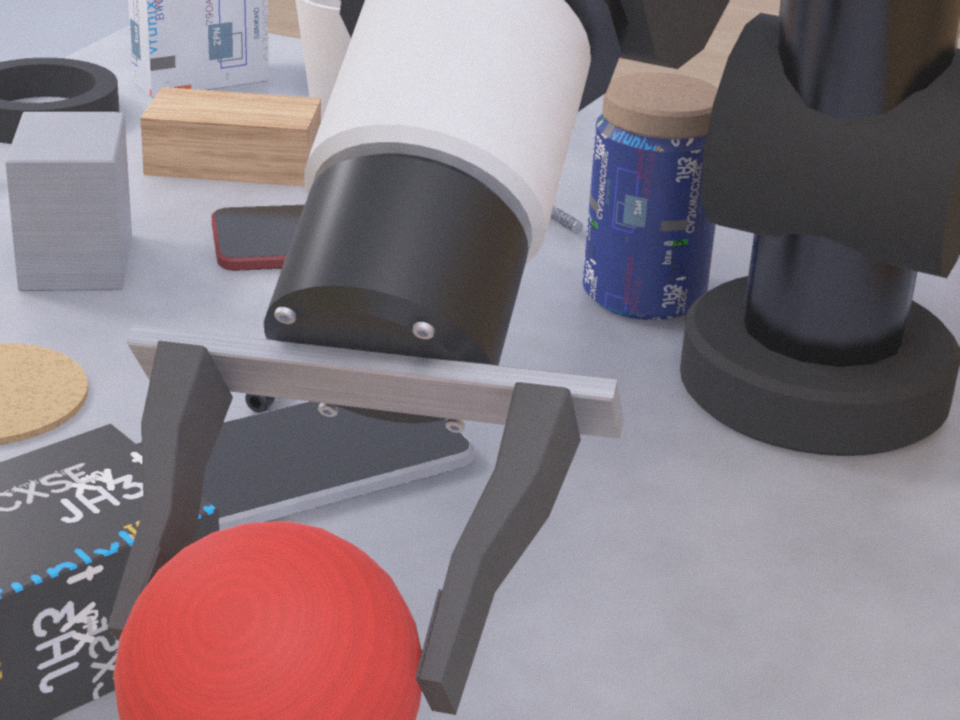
The range from the camera to the jar at (649, 197) is 865 millimeters.
The photo places the block at (70, 201) at a depth of 879 millimeters.
In this image, the depth of the spot at pixel (295, 295) is roughly 390 millimeters.
The distance between the lens and the spot at pixel (885, 165) is 729 millimeters.
The distance from the jar at (649, 197) to the spot at pixel (296, 126) is 267 millimeters.
The spot at pixel (273, 508) lies at roughly 719 millimeters from the camera.
Along the optical axis, the spot at pixel (296, 126) is offset behind the spot at pixel (665, 211) by 161 millimeters.
